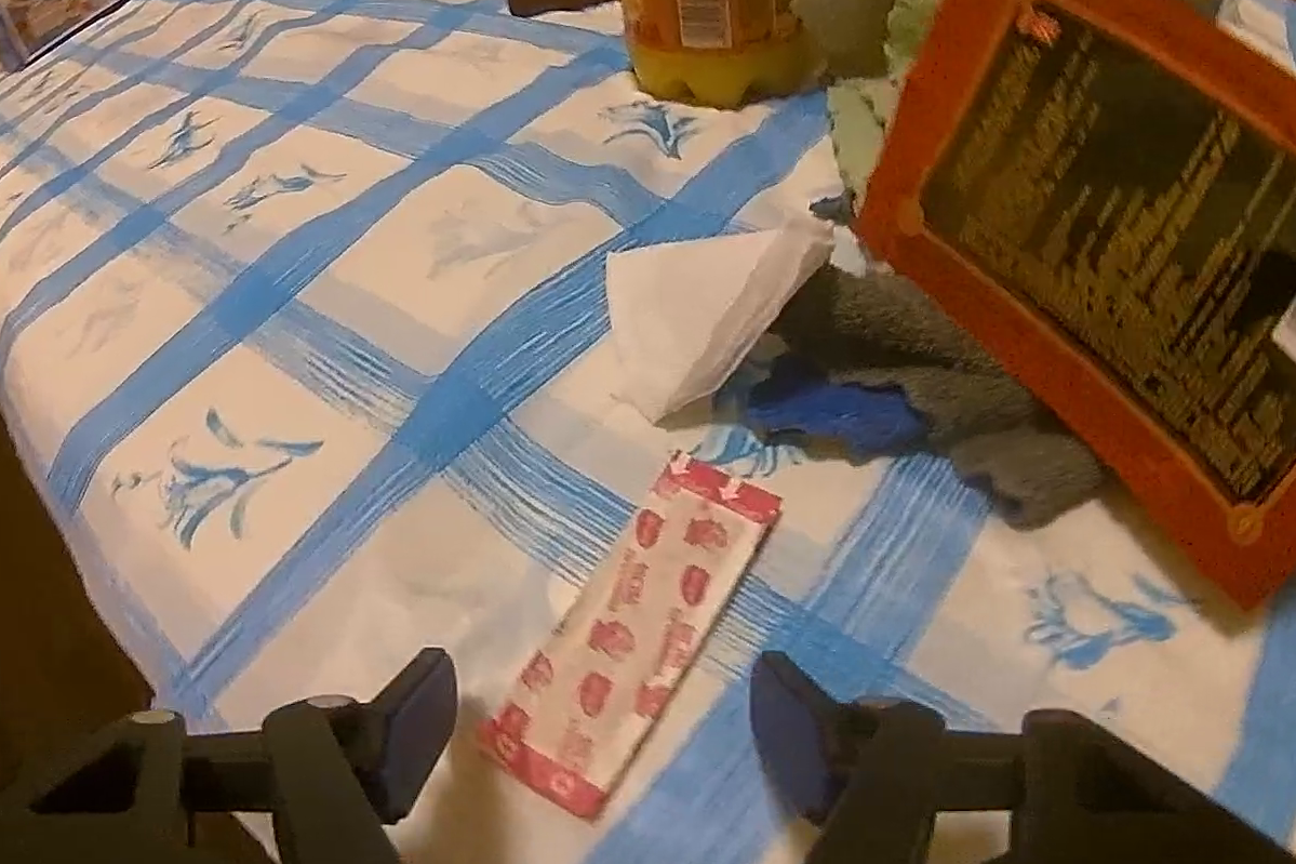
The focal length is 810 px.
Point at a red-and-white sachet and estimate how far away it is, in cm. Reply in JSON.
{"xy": [645, 629], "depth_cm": 18.0}
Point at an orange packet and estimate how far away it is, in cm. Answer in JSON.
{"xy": [1153, 218], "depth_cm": 14.4}
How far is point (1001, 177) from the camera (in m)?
0.172
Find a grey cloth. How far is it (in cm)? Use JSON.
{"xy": [948, 402], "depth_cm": 19.3}
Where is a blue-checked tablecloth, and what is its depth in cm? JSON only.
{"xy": [298, 240], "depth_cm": 29.2}
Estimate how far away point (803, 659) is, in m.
0.175
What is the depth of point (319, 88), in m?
0.377
